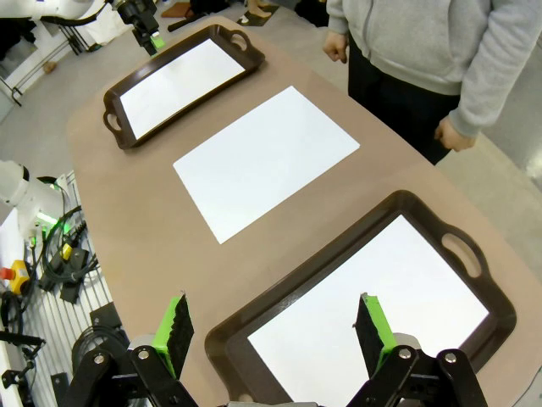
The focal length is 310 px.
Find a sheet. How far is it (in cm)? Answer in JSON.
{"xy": [206, 67], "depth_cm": 70.0}
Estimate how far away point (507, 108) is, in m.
1.492
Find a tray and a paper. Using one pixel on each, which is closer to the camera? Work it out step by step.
Tray: pixel (234, 41), depth ≈ 73.0 cm
Paper: pixel (284, 143), depth ≈ 55.4 cm
Depths: 55.4 < 73.0
Answer: paper
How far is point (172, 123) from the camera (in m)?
0.640
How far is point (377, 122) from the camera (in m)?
0.535
